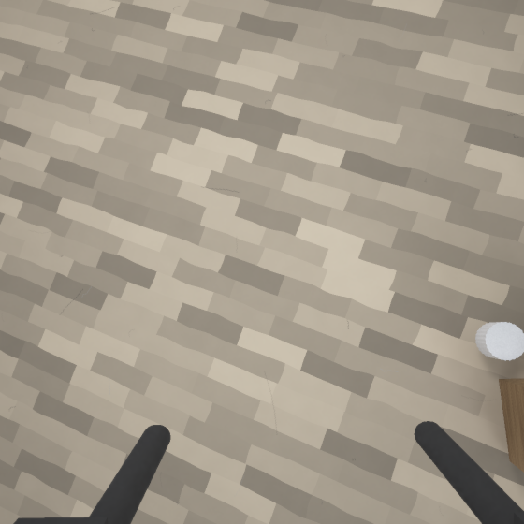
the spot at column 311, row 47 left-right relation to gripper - Right
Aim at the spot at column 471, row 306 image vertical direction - Up
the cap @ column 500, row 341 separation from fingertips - 15.4 centimeters
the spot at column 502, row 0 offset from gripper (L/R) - Right by 15.3 centimeters
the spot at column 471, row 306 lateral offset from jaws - Right by 11.9 centimeters
